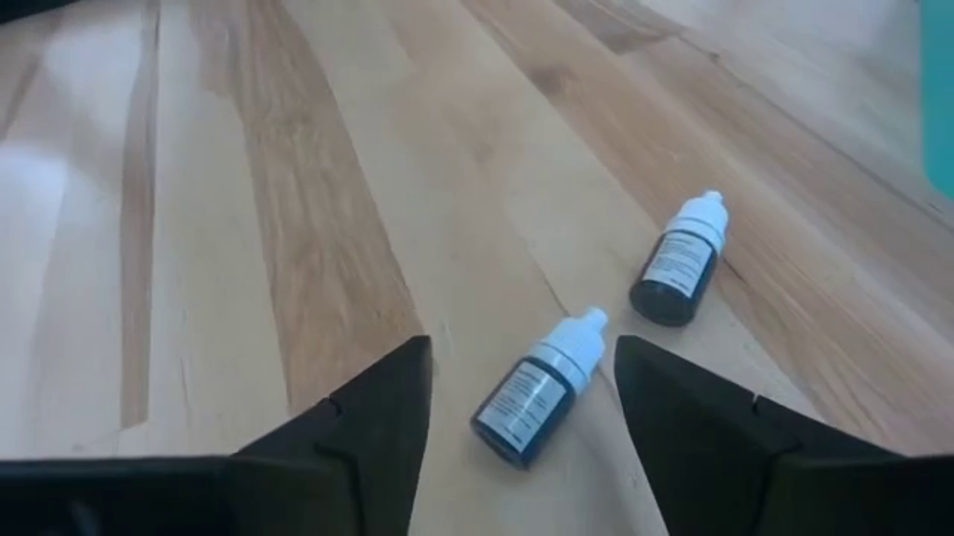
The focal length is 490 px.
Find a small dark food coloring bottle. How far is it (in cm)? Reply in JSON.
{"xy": [517, 417], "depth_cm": 11.7}
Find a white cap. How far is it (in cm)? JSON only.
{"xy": [571, 349], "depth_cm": 12.8}
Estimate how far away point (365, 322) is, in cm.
16.0
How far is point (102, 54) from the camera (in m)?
0.305
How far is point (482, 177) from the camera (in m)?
0.192
